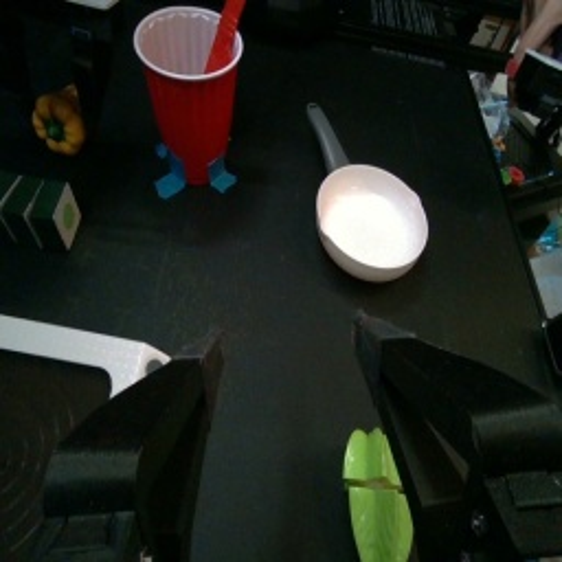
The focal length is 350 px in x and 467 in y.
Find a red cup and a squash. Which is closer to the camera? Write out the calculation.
Red cup: at (192, 108), depth ≈ 32.3 cm
Squash: at (58, 119), depth ≈ 36.2 cm
Comparison: 32.3 < 36.2
Answer: red cup
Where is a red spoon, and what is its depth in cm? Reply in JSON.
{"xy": [220, 51], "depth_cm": 35.0}
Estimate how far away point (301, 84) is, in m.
0.526
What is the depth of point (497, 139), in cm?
96.5
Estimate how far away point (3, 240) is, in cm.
33.1
